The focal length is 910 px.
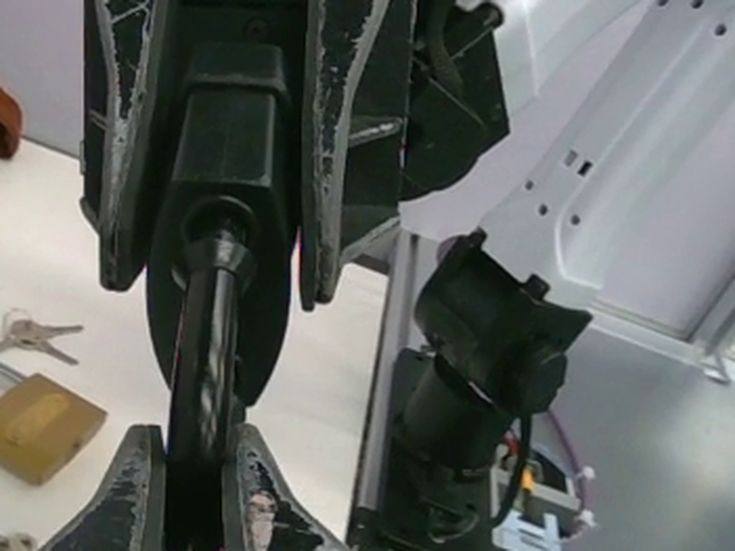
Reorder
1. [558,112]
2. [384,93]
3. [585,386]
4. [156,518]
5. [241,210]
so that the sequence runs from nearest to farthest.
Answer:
[156,518] → [241,210] → [384,93] → [585,386] → [558,112]

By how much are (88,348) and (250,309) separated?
441mm

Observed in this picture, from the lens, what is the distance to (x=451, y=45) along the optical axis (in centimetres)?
33.9

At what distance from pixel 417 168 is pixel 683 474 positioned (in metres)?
0.45

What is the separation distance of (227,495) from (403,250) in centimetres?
73.0

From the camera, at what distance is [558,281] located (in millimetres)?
502

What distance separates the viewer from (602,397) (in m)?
0.75

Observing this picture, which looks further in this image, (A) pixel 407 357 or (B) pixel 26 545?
(A) pixel 407 357

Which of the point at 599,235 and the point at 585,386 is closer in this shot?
the point at 599,235

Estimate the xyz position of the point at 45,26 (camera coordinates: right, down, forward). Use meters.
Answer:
(-0.291, -0.226, 0.794)

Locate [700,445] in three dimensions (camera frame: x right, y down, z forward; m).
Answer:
(0.250, 0.132, 0.739)

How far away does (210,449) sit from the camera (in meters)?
0.12

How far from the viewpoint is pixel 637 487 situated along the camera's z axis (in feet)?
2.16

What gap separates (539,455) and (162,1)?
521mm

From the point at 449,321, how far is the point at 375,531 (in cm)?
12.7

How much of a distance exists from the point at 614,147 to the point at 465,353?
0.435 feet

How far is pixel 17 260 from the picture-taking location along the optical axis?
0.61 meters

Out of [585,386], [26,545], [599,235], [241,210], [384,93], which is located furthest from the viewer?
[585,386]

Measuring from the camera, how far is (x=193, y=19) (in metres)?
0.21

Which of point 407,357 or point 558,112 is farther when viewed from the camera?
point 558,112

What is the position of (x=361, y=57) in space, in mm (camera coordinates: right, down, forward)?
(-2, -42, 182)

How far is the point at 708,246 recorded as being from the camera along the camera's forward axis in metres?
0.84

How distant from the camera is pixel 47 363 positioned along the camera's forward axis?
20.92 inches
